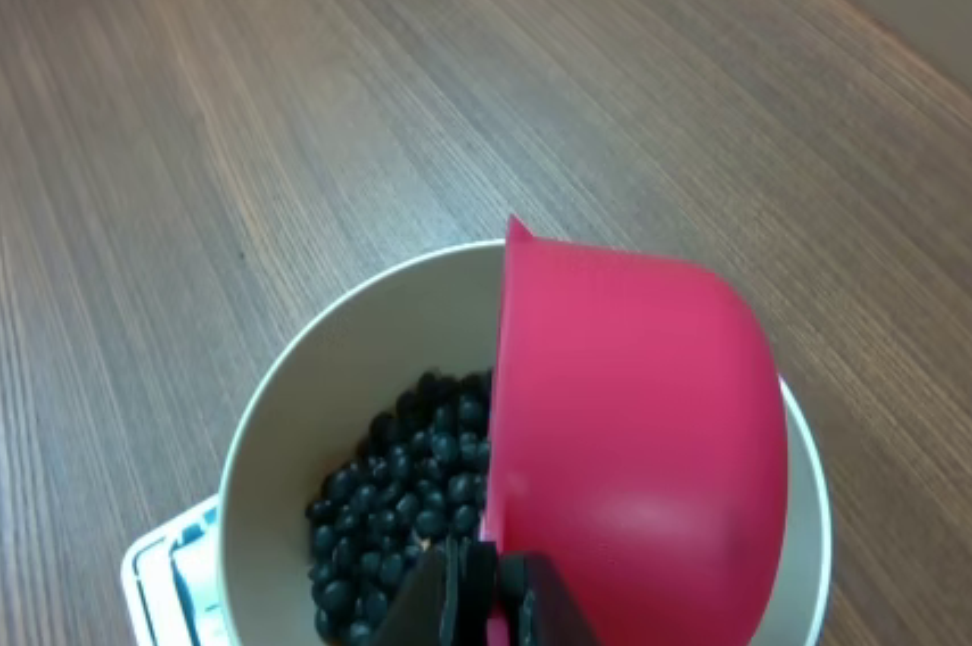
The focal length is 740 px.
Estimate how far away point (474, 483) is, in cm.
24.6
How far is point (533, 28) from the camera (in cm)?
45.3
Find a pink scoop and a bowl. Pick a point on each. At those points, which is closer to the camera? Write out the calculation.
Pink scoop: at (640, 456), depth ≈ 11.5 cm
Bowl: at (408, 326), depth ≈ 25.7 cm
Depths: 11.5 < 25.7
Closer to the camera: pink scoop
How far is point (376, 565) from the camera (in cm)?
23.4
